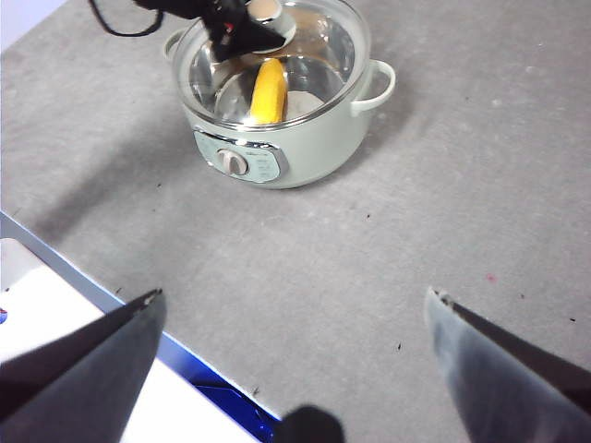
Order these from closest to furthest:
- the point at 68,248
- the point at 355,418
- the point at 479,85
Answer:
the point at 355,418
the point at 68,248
the point at 479,85

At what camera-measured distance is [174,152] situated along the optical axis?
621 mm

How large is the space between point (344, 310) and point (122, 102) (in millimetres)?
496

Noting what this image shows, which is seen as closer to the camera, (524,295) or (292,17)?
(524,295)

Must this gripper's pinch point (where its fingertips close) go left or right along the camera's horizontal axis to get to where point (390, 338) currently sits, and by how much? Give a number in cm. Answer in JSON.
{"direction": "right", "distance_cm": 9.6}

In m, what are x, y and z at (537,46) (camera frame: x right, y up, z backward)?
(0.357, 0.264, -0.635)

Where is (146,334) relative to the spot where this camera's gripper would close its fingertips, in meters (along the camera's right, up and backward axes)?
(-0.041, -0.005, 0.023)

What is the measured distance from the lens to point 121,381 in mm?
100

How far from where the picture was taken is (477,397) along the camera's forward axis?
0.104m

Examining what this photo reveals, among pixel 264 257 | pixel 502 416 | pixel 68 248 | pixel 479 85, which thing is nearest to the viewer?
pixel 502 416

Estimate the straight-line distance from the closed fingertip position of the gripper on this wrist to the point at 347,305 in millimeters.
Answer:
360

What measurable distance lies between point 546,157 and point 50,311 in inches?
25.95

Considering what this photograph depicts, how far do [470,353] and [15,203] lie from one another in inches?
26.92

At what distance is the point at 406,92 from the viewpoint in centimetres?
62.4

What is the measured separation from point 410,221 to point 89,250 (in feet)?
1.385

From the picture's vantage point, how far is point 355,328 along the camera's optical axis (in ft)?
1.539

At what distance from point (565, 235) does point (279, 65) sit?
16.69 inches

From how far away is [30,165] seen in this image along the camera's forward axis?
640 mm

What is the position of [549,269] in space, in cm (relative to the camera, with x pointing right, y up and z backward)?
(28.0, -5.5, -47.4)

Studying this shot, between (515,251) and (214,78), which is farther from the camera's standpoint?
(214,78)

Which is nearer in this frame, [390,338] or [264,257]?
[390,338]

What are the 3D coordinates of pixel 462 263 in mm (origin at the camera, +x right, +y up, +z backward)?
(187, -51, -489)

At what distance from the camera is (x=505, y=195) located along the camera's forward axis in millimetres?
525

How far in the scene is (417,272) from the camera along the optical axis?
1.612 ft

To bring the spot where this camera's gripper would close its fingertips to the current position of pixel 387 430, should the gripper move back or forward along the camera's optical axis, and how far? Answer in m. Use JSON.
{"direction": "forward", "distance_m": 0.285}

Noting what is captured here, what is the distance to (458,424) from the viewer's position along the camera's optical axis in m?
0.414

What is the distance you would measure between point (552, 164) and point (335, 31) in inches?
12.88
